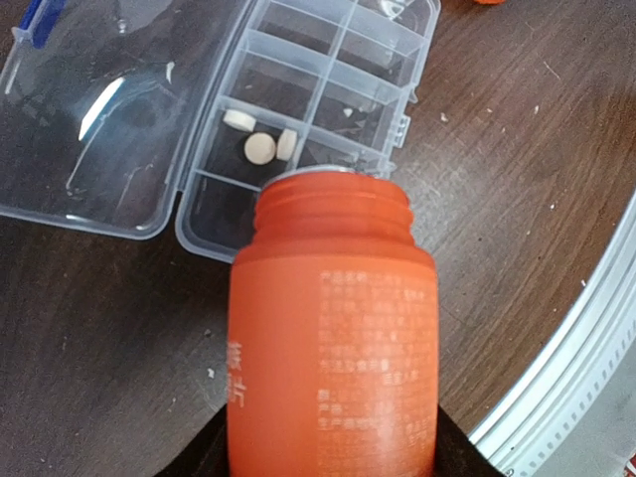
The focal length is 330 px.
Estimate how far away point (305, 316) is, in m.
0.06
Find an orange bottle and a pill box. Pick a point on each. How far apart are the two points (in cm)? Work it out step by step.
Orange bottle: pixel (332, 347), depth ≈ 5.9 cm
Pill box: pixel (117, 89), depth ≈ 10.1 cm
Offset in the image plane ≈ 11.2 cm
Depth offset = 10.1 - 5.9 = 4.2 cm
Straight-line distance = √(offset in the image plane² + depth offset²) = √(11.2² + 4.2²) = 12.0 cm
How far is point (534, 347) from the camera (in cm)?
17.6
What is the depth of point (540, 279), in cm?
16.6
